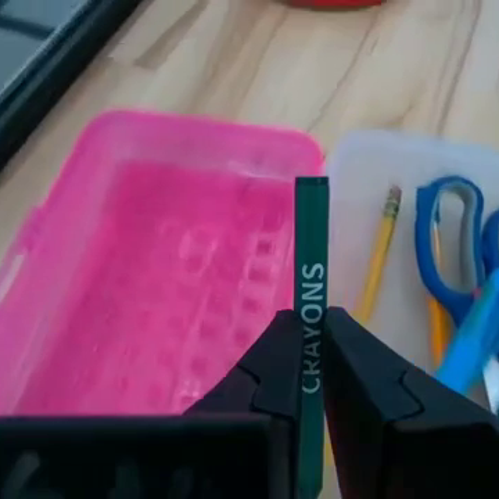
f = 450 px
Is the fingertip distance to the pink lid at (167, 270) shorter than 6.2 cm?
no

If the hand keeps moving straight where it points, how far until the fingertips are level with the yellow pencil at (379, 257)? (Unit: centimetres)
I'd say 11.4 cm.

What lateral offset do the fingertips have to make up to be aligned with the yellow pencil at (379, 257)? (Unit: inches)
1.7 in to the right or so.

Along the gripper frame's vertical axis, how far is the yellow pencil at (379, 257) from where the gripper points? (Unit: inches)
The up/down move of the end effector in its own frame that lines it up with the yellow pencil at (379, 257) is 0.9 in down.

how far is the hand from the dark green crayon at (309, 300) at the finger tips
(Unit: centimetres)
Around 1.5 cm to the dark green crayon at (309, 300).

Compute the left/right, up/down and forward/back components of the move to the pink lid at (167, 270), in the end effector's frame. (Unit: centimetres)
The fingertips will meet the pink lid at (167, 270) after a gripper-frame move of 6.5 cm to the left, 3.2 cm down and 11.8 cm forward.

